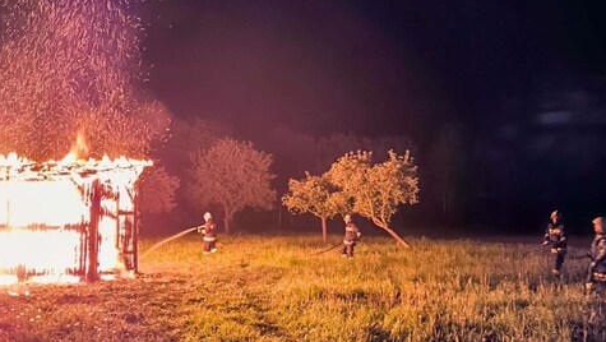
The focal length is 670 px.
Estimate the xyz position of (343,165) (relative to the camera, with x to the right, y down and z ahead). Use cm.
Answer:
(183, -26, 3009)

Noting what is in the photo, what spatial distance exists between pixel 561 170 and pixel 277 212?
121 feet

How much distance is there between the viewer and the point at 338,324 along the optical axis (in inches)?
477

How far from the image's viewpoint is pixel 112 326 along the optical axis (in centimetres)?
1222

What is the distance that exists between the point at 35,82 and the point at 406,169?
1741cm

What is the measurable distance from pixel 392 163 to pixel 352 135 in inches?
1852

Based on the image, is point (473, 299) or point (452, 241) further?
point (452, 241)

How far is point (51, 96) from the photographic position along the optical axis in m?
32.6

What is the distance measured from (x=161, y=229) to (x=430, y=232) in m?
21.9

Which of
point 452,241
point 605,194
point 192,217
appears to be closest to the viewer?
point 452,241

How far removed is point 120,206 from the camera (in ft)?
68.3

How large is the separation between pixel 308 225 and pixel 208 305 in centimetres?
4822

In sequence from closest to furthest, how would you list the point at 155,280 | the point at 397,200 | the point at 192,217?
1. the point at 155,280
2. the point at 397,200
3. the point at 192,217

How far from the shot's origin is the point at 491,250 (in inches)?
1137

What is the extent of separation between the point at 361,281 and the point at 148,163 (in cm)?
705

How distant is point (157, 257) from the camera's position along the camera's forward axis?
26.0m

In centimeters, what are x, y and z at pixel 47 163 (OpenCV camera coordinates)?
(-700, -19, 1827)

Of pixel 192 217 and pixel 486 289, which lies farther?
pixel 192 217

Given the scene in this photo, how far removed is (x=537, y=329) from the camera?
1176 centimetres

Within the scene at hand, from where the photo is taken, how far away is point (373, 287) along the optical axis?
1678 centimetres

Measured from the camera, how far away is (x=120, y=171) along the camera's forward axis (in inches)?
744

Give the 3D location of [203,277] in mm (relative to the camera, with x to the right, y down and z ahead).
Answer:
(-2872, 3072, 19357)

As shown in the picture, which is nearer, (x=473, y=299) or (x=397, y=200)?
(x=473, y=299)
